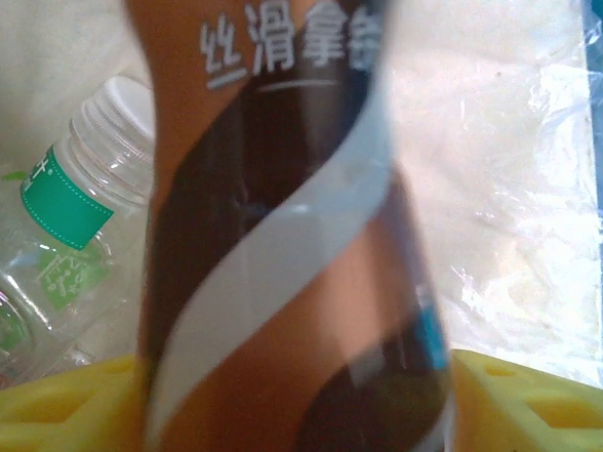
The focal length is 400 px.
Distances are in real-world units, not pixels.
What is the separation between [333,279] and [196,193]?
28mm

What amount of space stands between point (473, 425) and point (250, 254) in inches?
2.17

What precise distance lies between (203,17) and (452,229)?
9.0 cm

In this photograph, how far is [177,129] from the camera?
0.235 feet

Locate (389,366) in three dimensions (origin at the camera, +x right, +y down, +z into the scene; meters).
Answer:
(0.015, 0.024, 0.067)

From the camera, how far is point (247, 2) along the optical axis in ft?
0.228

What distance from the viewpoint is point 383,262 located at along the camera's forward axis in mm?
70

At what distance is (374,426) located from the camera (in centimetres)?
6.4

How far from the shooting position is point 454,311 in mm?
128

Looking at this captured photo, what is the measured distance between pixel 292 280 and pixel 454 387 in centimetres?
4.7

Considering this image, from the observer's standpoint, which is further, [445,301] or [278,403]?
[445,301]

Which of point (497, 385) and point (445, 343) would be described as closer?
point (497, 385)

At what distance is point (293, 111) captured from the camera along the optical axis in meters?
0.069

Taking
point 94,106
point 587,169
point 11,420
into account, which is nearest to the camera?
point 11,420

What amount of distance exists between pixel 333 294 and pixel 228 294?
0.70 inches

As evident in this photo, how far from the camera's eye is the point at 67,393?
70mm

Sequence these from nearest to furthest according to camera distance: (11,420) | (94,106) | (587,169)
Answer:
(11,420), (587,169), (94,106)

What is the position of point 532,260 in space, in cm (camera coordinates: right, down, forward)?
(6.7, 1.0, 11.4)

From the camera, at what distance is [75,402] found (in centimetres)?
7.0

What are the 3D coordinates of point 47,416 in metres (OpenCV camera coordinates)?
(-0.045, 0.034, 0.071)

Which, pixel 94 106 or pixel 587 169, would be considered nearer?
pixel 587 169

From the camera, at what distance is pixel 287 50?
0.229 feet

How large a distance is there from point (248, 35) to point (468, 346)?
4.39 inches
